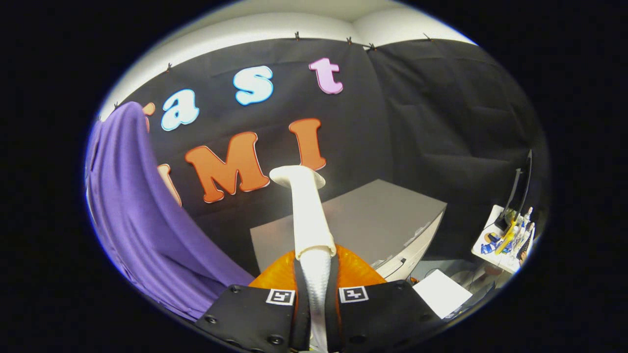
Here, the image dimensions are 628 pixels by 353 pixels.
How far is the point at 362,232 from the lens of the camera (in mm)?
382

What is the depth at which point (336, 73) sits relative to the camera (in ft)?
2.602

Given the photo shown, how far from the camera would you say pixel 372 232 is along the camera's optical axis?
0.377m

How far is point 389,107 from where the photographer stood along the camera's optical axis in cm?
98.7

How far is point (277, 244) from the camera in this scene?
379mm

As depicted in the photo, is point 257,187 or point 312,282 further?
point 257,187

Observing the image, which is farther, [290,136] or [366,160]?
[366,160]

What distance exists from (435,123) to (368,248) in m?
1.033

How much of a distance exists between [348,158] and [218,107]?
0.834 metres

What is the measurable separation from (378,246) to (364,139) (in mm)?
869

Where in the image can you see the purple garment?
(142, 220)

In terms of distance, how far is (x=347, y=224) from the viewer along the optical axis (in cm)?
42.5

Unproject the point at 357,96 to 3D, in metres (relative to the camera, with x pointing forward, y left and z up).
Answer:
(0.900, -0.258, 0.655)

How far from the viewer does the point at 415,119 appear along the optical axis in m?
0.894

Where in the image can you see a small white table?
[480, 246]

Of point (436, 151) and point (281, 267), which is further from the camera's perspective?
point (436, 151)

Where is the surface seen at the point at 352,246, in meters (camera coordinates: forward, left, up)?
(0.340, -0.079, -0.170)

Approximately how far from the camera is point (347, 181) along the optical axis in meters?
1.051

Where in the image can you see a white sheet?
(441, 291)

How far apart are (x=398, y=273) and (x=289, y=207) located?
27.97 inches
